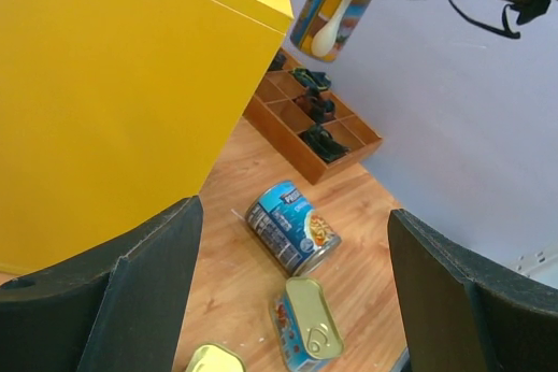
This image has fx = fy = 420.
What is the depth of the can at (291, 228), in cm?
56.0
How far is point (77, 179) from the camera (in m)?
0.33
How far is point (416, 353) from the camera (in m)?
0.11
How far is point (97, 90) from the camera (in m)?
0.28
